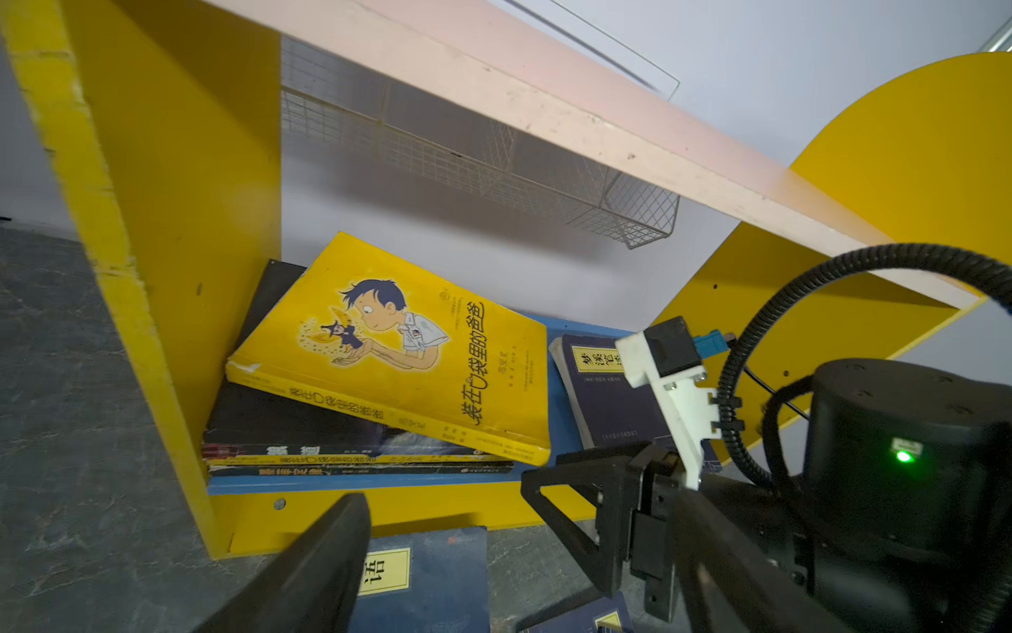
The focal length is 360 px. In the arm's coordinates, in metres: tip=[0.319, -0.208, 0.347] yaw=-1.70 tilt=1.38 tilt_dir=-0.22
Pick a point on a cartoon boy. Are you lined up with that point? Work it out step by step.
Cartoon boy: at (393, 357)
Going straight down, the gripper lands at: (398, 631)
Gap right in the image ~ -0.041 m
Gap up in the image ~ 0.143 m
Image right, in the arm's axes = (cos(yaw), sin(yaw)) = (cos(-1.70), sin(-1.70)) = (-0.129, -0.992)
Image up, in the arm's axes = (-sin(yaw), cos(yaw)) = (0.992, -0.129)
Move = gap right * image right + gap up * image up = -0.041 * (-0.129, -0.992) + 0.143 * (0.992, -0.129) = (0.147, 0.022) m
Goal = tip + move = (0.319, -0.208) + (0.147, 0.022) = (0.466, -0.186) m
Distance to move = sqrt(0.147**2 + 0.022**2) = 0.149 m
Lined up (within 0.02 m)? 0.149 >= 0.02, so no
